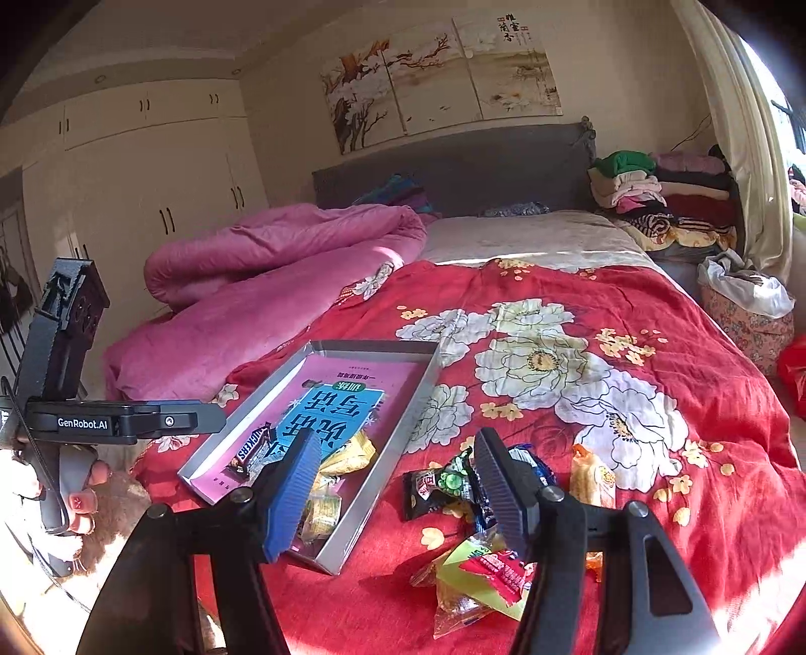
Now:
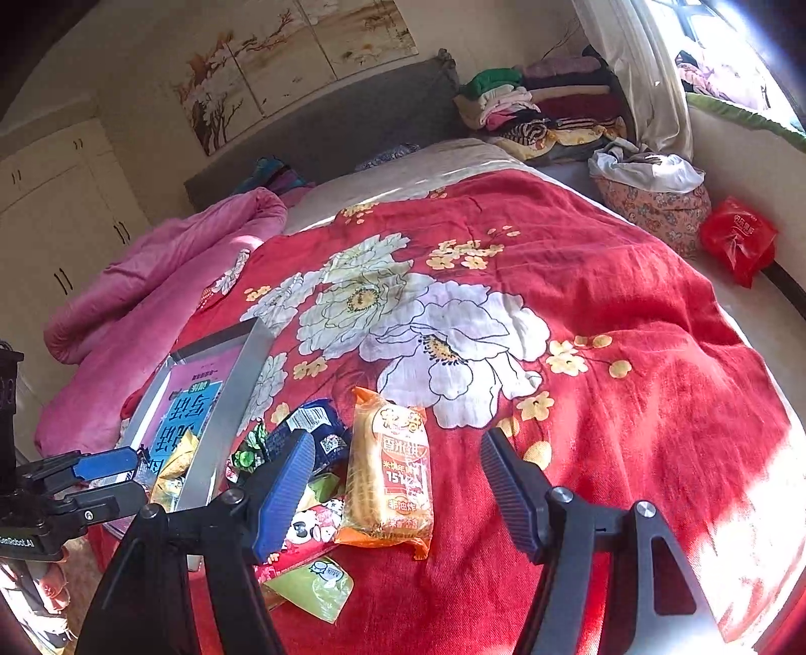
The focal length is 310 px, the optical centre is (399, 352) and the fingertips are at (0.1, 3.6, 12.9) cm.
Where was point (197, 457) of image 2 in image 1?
[377, 465]
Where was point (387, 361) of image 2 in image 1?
[581, 426]
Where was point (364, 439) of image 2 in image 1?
[587, 486]
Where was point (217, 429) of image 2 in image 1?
[397, 442]
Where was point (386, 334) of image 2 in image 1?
[579, 403]
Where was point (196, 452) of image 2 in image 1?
[375, 460]
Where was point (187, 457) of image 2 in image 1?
[359, 461]
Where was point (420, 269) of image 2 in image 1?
[595, 351]
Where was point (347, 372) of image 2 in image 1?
[544, 425]
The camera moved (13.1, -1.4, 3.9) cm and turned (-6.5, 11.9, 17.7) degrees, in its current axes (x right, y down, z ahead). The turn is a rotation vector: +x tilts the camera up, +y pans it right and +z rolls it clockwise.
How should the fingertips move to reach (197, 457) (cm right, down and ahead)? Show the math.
In image 1: (377, 465)
Lens distortion: too large to triangulate
Depth ≈ 21.6 cm
Right of the camera ≈ -17.6 cm
Down from the camera ≈ 9.1 cm
Offset = (right, down, depth) − fingertips = (-17.6, 9.1, 21.6) − (0.1, 3.6, 12.9) = (-17.7, 5.5, 8.7) cm
Between the fingers? no
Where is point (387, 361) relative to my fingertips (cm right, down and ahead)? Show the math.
In image 1: (581, 426)
Lens distortion: too large to triangulate
Depth ≈ 23.9 cm
Right of the camera = (x − centre x) × depth ÷ focal length = (387 − 399) × 23.9 ÷ 310 = -0.9 cm
Down from the camera = (y − centre y) × depth ÷ focal length = (361 − 352) × 23.9 ÷ 310 = 0.7 cm
Offset = (right, down, depth) − fingertips = (-0.9, 0.7, 23.9) − (0.1, 3.6, 12.9) = (-1.0, -2.9, 11.0) cm
Between the fingers? no
